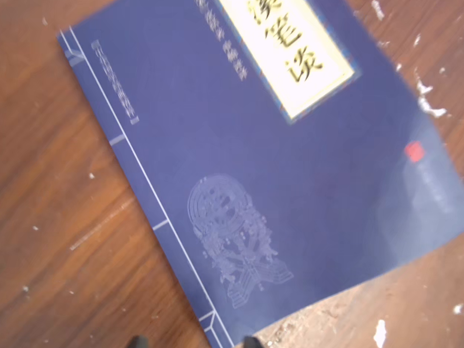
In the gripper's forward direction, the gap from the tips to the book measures 6.8 cm.
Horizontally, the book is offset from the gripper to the right.
